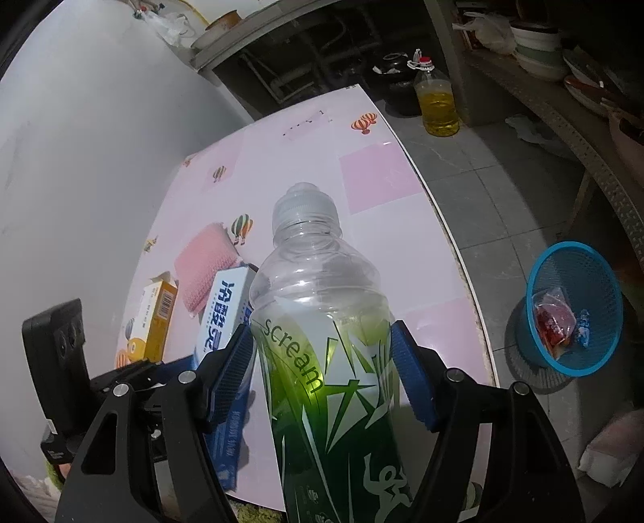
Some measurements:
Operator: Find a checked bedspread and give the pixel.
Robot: Checked bedspread not found
